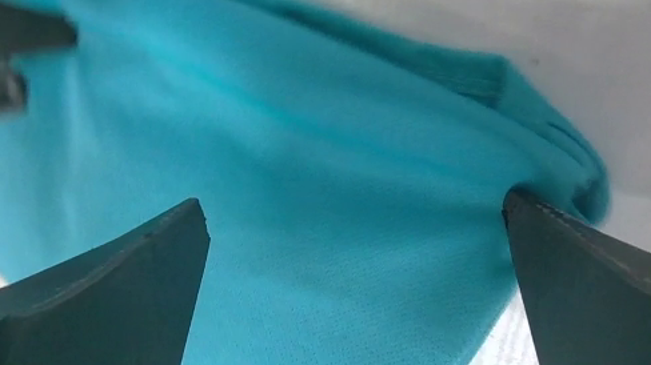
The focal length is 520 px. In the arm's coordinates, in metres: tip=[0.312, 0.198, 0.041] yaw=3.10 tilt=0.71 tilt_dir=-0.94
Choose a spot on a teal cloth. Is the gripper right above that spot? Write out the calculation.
Teal cloth: pixel (350, 155)
Going straight down, the gripper lands at: (394, 178)
Gap right in the picture ≈ -0.016 m
Gap up in the picture ≈ 0.005 m
Picture right, in the arm's axes = (cos(yaw), sin(yaw)) = (cos(3.10), sin(3.10)) = (-0.999, 0.042)
Picture up, in the arm's axes = (-sin(yaw), cos(yaw)) = (-0.042, -0.999)
Move = gap right · picture right + gap up · picture up = -0.016 · (-0.999, 0.042) + 0.005 · (-0.042, -0.999) = (0.016, -0.006) m
Goal = tip + move = (0.312, 0.198) + (0.016, -0.006) = (0.328, 0.192) m
Length of the move = √(0.016² + (-0.006)²) = 0.017 m
Lined up (within 0.02 m)? 0.017 < 0.02, so yes
